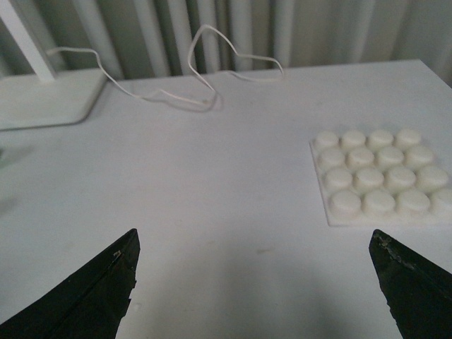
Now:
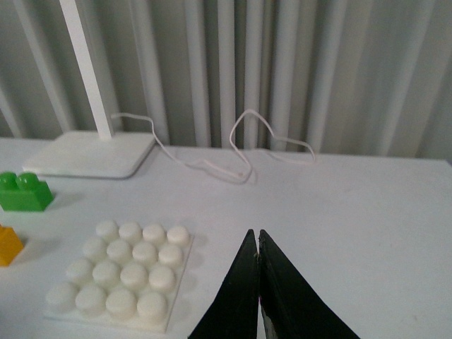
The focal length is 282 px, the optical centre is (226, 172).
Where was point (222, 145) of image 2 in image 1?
[183, 73]
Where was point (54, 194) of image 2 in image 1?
[1, 152]
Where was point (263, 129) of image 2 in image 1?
[225, 48]
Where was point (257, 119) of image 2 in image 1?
[216, 36]
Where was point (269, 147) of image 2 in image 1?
[234, 68]
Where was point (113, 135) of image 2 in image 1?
[55, 76]
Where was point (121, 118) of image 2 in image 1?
[60, 54]
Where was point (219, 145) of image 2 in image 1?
[180, 74]
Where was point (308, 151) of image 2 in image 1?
[277, 67]
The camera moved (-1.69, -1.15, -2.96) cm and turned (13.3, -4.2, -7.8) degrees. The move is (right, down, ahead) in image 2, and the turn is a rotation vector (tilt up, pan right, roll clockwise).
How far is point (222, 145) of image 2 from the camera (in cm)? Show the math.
Match in image 1: (183, 73)
Lens distortion: small
With the camera's turn undone = (183, 73) rotated by (-13.3, 4.2, 7.8) degrees = (214, 139)
Disparity in x = 214 - 222 = -8 px, too small to triangulate
Depth by eye: about 61.1 cm
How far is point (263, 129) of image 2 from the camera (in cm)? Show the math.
Match in image 1: (225, 48)
Lens distortion: small
With the camera's turn undone = (225, 48) rotated by (-13.3, 4.2, 7.8) degrees = (257, 122)
Disparity in y = 122 - 129 = -7 px, too small to triangulate
Depth by eye: about 58.2 cm
